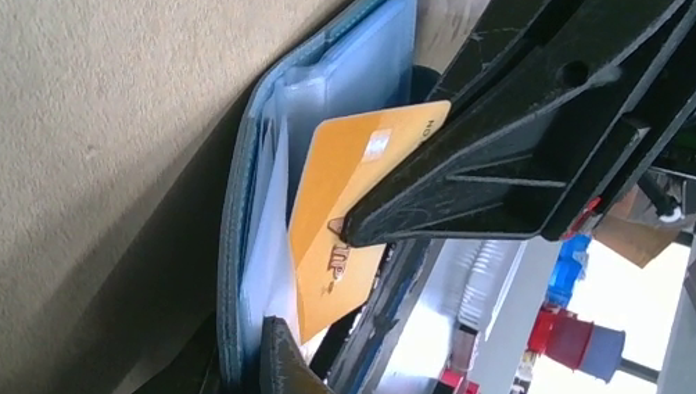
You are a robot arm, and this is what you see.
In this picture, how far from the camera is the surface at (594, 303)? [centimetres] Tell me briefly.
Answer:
304.8 cm from the camera.
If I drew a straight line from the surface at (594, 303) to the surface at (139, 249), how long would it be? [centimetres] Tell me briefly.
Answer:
I'd say 322.1 cm.
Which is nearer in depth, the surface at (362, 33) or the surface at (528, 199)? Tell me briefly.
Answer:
the surface at (362, 33)
